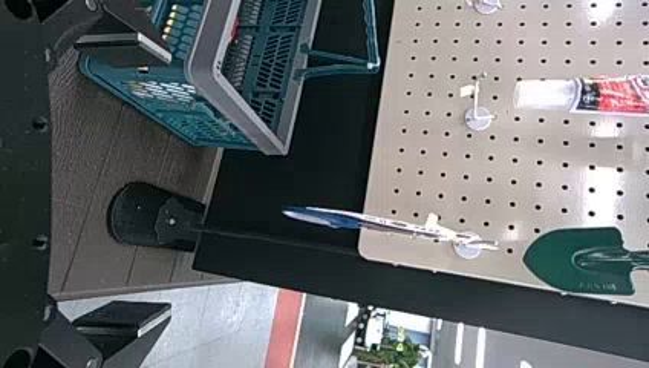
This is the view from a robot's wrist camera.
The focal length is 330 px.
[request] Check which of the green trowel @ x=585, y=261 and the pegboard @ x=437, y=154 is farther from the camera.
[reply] the pegboard
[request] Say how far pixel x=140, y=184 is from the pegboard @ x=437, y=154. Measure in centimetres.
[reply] around 38 centimetres
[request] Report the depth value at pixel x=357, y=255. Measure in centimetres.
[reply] around 46 centimetres
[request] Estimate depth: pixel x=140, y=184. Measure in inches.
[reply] around 16 inches
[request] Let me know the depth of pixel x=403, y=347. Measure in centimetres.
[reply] around 254 centimetres
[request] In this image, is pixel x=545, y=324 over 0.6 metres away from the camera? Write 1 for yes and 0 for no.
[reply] 0
